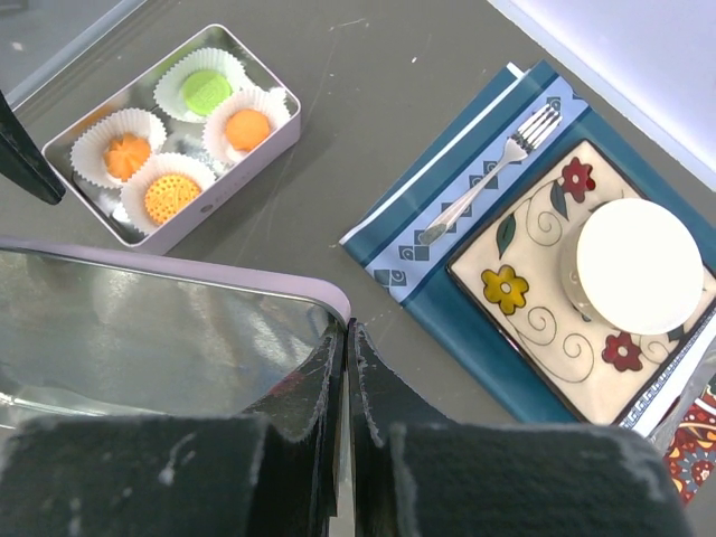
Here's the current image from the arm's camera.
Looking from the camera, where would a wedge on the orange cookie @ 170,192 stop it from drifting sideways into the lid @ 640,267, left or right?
Right
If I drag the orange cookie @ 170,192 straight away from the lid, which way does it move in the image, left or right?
Left
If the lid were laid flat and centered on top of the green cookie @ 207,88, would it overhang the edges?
Yes
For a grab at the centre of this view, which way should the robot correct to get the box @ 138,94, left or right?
Left
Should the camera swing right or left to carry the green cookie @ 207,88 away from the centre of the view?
Right
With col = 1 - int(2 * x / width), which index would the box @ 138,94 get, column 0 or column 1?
Column 1
